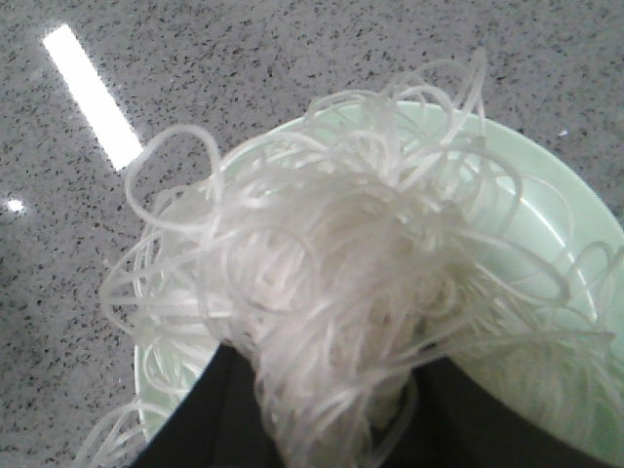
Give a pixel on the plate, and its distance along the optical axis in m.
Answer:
(575, 224), 0.179 m

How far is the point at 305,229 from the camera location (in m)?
0.11

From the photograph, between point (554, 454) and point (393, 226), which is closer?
point (554, 454)

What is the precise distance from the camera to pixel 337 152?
127mm

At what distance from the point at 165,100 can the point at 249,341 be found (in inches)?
7.25

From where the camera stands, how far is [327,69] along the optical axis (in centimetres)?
23.7

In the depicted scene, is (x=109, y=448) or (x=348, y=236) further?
(x=109, y=448)

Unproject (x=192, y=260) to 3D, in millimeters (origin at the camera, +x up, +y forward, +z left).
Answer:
(-10, 127, 31)

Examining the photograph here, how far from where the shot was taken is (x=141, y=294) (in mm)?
159

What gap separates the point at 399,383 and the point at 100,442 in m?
0.16

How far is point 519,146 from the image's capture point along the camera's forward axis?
18.6 centimetres

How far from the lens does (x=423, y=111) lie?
0.649 feet

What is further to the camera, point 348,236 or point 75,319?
point 75,319

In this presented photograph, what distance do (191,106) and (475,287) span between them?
17.5 cm

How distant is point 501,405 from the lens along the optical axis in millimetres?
78

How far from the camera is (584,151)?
0.656 ft

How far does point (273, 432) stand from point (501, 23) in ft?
0.70

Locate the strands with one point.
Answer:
[341, 264]

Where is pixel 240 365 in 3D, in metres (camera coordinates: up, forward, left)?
(-0.028, 0.094, 0.013)
